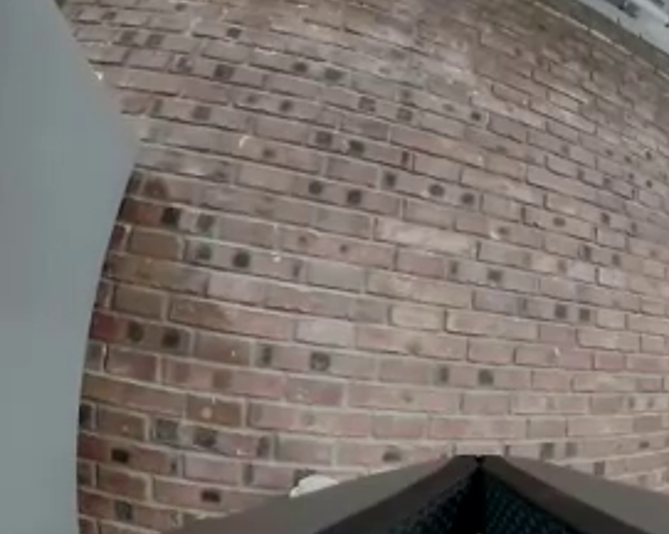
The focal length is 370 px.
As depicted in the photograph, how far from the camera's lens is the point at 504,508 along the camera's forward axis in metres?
0.080

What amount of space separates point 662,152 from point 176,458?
1570mm

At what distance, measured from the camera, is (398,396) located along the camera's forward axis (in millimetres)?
714

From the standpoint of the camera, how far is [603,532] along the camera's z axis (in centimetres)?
4.8

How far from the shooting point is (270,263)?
0.751m

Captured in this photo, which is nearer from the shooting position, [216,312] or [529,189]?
[216,312]

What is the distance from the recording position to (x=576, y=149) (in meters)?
0.855

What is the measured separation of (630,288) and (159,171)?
3.823ft

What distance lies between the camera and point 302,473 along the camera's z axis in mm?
680

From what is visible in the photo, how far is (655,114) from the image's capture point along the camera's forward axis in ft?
3.009

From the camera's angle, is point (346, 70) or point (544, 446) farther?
point (346, 70)

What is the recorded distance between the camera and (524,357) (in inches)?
29.07

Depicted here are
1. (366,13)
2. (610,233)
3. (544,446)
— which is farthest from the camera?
(366,13)

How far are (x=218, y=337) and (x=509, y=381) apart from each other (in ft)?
1.973

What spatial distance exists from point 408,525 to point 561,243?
0.908 meters

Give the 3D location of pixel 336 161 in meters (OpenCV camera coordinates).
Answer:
(0.000, -0.221, 0.798)

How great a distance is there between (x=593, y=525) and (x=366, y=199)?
76.0 cm

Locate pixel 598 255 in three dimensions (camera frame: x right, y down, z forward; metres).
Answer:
(0.669, -0.035, 0.798)

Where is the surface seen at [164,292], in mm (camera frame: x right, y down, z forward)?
(-324, 46, 733)

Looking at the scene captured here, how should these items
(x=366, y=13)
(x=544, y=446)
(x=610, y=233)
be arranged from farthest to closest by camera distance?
(x=366, y=13) > (x=610, y=233) > (x=544, y=446)

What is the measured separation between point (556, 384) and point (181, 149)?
0.966 m

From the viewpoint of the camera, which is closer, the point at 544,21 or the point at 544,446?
the point at 544,446

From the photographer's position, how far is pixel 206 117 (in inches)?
31.54
